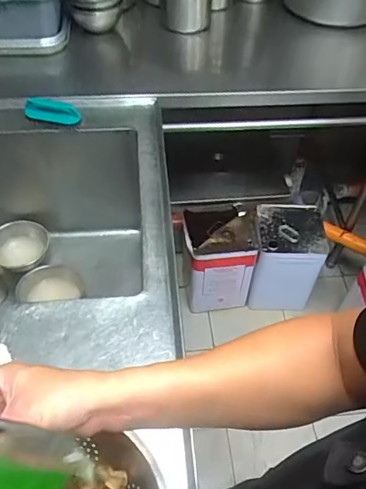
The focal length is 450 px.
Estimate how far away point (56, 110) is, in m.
1.083
